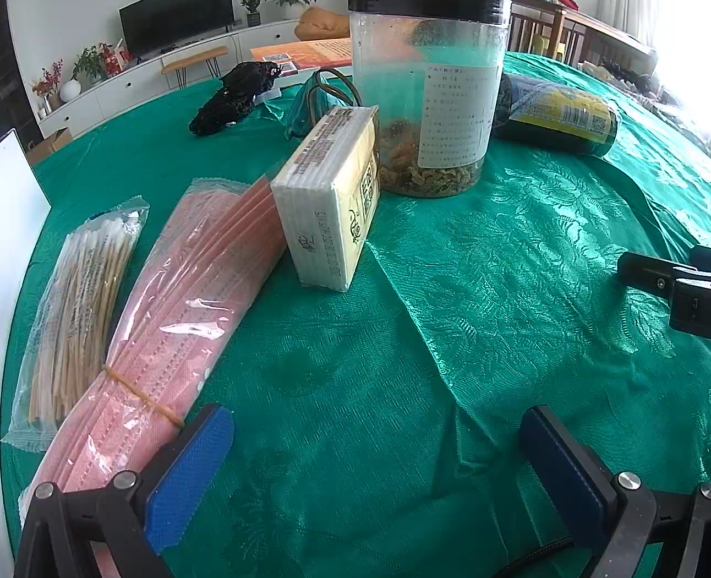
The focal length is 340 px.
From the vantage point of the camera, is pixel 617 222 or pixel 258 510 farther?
pixel 617 222

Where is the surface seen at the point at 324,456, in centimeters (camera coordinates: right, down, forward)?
(-1.1, 5.4, 10.1)

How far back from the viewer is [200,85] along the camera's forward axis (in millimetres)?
394

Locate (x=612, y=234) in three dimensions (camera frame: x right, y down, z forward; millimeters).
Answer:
(159, -37, 165)

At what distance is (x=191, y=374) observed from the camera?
0.10 meters

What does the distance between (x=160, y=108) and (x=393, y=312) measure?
1.418 feet

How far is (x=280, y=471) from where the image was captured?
98 mm

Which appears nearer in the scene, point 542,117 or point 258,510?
point 258,510

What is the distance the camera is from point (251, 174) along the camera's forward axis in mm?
209

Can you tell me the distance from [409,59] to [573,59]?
126.60 inches

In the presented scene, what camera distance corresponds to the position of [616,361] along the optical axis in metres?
0.11

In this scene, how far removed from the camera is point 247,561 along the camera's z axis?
78mm

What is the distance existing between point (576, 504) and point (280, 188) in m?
0.13

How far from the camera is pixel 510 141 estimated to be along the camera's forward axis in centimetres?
23.0

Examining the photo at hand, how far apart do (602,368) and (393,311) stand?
0.310 ft

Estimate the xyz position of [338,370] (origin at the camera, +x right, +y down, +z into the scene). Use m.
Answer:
(-0.006, 0.029, 0.121)

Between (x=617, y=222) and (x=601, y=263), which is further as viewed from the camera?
(x=617, y=222)

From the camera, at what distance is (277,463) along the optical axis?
100 millimetres

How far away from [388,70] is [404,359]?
5.10 inches

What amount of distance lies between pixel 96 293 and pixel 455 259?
17.8 cm

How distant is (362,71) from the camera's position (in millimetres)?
147

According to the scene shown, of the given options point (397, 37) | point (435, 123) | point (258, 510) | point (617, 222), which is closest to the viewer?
point (258, 510)

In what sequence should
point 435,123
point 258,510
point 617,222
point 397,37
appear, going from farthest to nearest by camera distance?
point 617,222 → point 435,123 → point 397,37 → point 258,510
